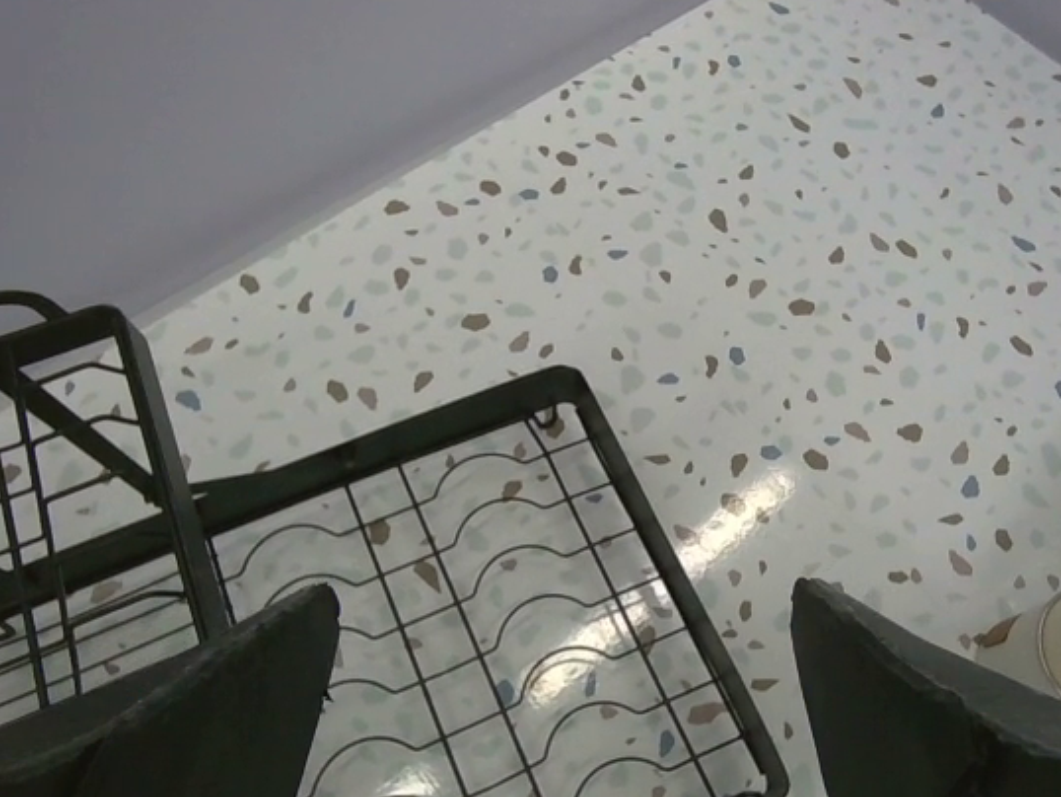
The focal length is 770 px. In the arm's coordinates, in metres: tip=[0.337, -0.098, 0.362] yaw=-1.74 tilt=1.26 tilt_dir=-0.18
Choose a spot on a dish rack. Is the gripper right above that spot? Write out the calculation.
Dish rack: pixel (541, 726)
Spot straight below the gripper: (573, 740)
Gap right in the image ≈ -0.020 m
Gap up in the image ≈ 0.008 m
Image right, in the arm's axes = (cos(yaw), sin(yaw)) = (cos(-1.74), sin(-1.74)) = (-0.168, -0.986)
Image up, in the arm's axes = (-sin(yaw), cos(yaw)) = (0.986, -0.168)
Move = gap right · image right + gap up · image up = -0.020 · (-0.168, -0.986) + 0.008 · (0.986, -0.168) = (0.011, 0.018) m
Goal = tip + move = (0.337, -0.098) + (0.011, 0.018) = (0.348, -0.080) m
Distance to move = √(0.011² + 0.018²) = 0.021 m
Lined up (within 0.02 m)? 0.021 ≥ 0.02, so no
